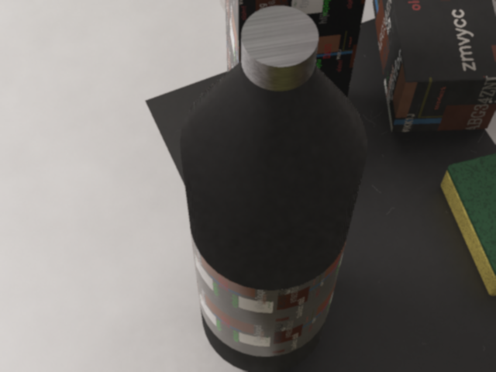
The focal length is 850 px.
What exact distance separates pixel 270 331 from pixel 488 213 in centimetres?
20.2

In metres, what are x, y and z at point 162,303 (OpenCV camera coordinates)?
(-0.061, 0.084, 0.606)

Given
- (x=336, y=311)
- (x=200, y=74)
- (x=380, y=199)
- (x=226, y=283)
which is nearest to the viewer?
(x=226, y=283)

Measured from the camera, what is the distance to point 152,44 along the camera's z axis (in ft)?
2.35

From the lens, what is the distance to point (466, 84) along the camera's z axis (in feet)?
2.04

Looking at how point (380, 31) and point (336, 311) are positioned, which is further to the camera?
point (380, 31)

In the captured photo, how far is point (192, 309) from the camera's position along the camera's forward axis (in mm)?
604

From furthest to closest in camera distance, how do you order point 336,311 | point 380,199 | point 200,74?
point 200,74 > point 380,199 > point 336,311

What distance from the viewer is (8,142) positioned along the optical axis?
66.9cm

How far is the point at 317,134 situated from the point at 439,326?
0.29 meters

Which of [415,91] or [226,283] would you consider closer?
[226,283]

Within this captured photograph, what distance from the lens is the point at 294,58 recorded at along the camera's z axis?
1.061ft

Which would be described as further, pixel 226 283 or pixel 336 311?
pixel 336 311

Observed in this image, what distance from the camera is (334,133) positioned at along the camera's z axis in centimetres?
36.6

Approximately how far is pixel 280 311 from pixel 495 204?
217 mm

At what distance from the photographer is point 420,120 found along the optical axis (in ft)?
2.17

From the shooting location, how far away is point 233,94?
35.4 centimetres

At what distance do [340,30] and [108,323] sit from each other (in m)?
0.26

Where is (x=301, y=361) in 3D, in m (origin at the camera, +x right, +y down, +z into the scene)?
(0.037, 0.121, 0.583)

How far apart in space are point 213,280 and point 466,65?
0.28 m

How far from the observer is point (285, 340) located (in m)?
0.52

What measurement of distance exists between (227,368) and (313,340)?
0.07 metres

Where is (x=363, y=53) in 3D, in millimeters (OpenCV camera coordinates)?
(97, -112, 712)
